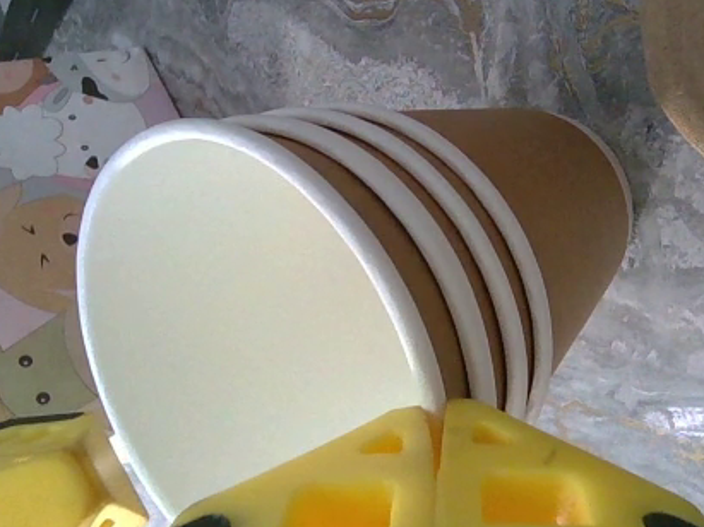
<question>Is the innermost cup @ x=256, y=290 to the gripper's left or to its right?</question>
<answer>left</answer>
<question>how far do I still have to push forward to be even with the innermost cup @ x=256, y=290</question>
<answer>58 millimeters</answer>
